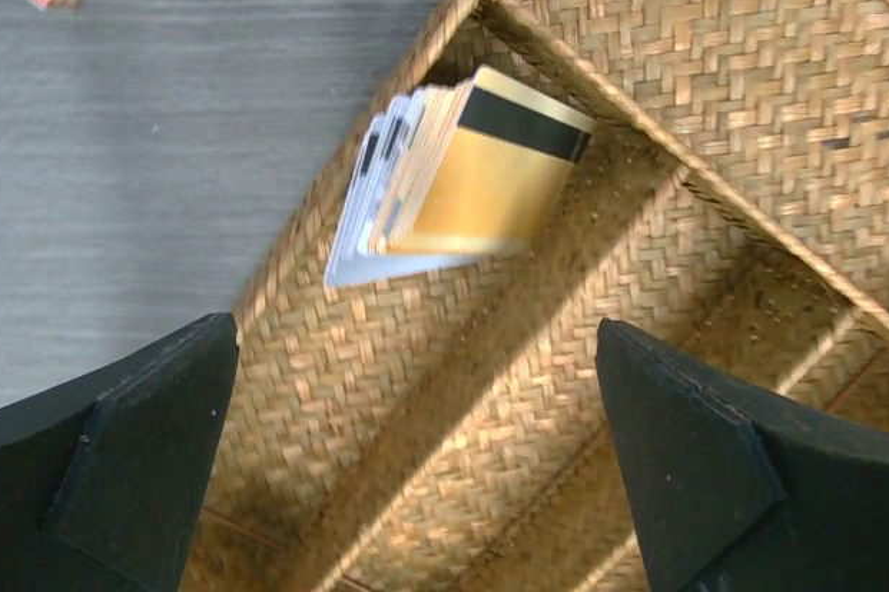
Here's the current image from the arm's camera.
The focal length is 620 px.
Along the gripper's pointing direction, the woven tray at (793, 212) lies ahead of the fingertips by 0.097 meters.
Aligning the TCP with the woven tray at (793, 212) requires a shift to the right.
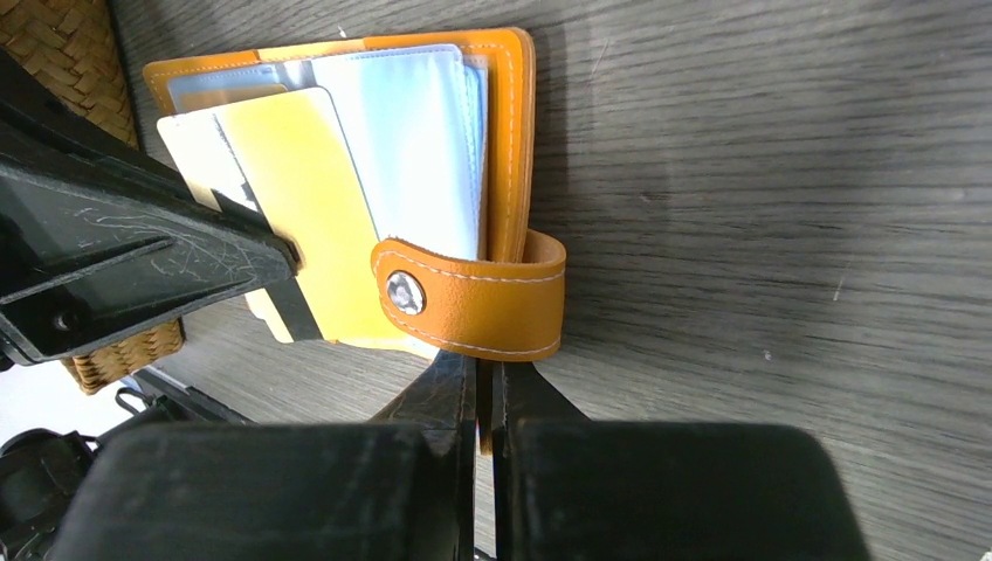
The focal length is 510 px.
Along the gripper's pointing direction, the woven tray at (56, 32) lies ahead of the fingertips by 0.114 meters.
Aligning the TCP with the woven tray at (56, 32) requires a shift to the left.
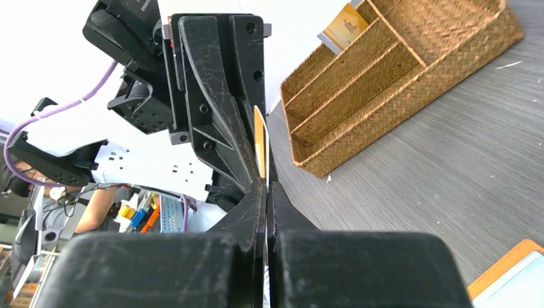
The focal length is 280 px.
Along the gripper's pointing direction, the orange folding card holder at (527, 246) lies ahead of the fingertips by 0.018 meters.
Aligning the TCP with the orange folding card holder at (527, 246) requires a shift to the right.
